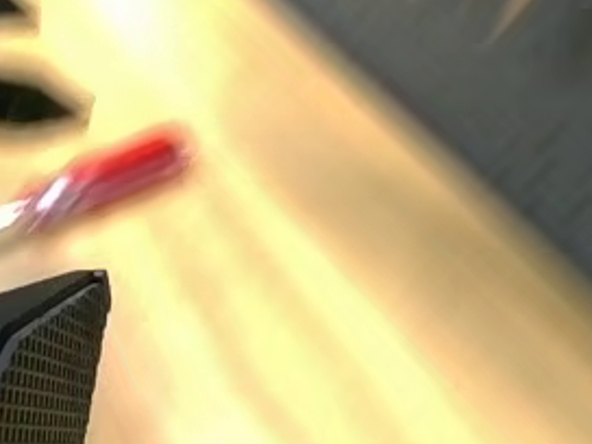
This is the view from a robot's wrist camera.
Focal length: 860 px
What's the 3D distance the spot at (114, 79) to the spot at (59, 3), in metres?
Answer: 0.093 metres or so.
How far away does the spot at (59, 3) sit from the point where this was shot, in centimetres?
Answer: It's about 55.6 centimetres away.
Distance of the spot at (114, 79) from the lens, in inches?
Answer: Approximately 19.7 inches.
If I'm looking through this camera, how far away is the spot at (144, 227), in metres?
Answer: Looks like 0.417 metres.
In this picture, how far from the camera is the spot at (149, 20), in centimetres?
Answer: Looks like 54.4 centimetres.
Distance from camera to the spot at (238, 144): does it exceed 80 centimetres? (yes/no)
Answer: No
